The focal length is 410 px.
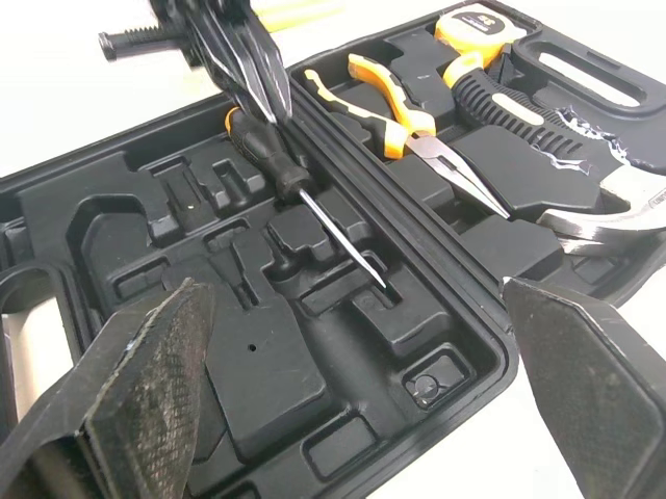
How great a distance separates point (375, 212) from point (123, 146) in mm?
155

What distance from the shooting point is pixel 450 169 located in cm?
21.2

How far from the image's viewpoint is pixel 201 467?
0.480 ft

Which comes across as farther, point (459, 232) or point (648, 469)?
point (459, 232)

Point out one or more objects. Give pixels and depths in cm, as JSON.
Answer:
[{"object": "screwdriver", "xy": [280, 172], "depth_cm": 22.0}]

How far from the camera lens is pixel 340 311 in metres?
0.186

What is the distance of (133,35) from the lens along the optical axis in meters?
0.210

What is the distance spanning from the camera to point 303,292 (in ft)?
0.630

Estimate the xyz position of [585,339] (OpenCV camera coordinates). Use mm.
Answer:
(42, 15, 68)

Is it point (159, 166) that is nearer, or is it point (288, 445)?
point (288, 445)

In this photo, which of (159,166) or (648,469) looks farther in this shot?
(159,166)

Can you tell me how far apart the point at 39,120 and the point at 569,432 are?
367 millimetres

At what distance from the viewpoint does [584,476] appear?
70 mm

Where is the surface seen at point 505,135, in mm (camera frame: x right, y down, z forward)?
(93, -64, 223)

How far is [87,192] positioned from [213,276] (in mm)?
97

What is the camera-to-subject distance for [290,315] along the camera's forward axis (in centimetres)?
17.6

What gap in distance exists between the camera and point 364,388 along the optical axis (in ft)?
0.539

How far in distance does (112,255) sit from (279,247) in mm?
88
